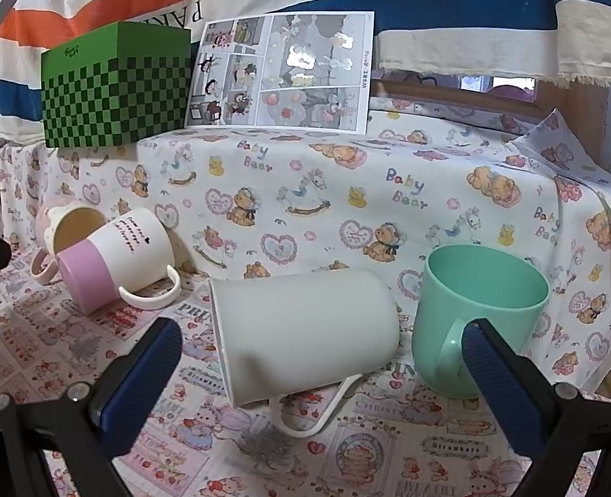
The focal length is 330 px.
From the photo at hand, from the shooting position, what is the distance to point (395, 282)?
290 millimetres

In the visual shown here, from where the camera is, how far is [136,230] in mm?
285

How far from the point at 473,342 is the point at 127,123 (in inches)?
13.58

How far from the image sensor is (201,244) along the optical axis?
335 mm

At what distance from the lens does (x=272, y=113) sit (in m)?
0.35

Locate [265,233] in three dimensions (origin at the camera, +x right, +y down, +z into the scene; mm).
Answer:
(-38, -13, 308)

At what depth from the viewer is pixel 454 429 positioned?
0.586 feet

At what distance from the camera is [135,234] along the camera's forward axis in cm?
28.3

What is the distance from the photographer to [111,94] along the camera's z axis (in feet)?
0.87

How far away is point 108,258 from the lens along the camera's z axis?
0.856 ft

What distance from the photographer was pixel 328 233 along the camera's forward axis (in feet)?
0.94

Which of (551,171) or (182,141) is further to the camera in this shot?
(182,141)

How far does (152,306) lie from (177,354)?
20.7cm

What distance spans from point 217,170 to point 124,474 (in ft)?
0.84

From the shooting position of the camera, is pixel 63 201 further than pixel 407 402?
Yes

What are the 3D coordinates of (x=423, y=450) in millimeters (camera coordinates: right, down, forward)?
(70, 126, 167)

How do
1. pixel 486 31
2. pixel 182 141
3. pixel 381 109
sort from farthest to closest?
pixel 381 109 → pixel 182 141 → pixel 486 31

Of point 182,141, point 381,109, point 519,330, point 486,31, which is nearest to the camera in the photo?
point 519,330

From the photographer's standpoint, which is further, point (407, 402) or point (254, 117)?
point (254, 117)

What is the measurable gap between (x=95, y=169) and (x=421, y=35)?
39.5 centimetres

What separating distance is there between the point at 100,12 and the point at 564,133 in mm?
613

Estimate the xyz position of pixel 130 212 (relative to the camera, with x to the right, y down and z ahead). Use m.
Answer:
(-0.177, -0.033, 0.300)

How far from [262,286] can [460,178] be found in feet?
0.55
